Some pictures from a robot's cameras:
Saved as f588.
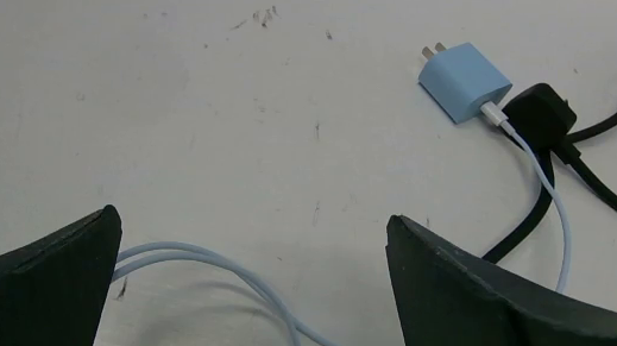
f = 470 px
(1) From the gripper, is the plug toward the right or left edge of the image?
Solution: right
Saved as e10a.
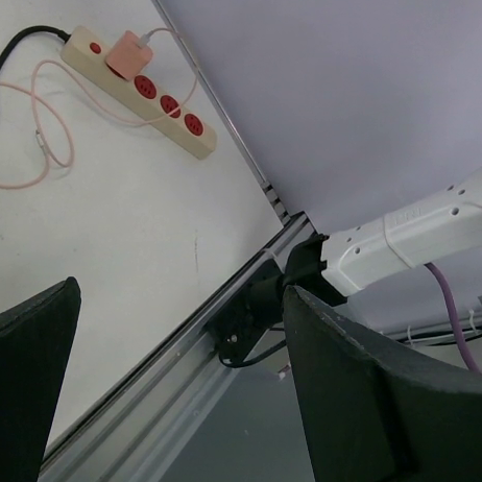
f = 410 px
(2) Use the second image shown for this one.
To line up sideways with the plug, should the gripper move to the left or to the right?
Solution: left
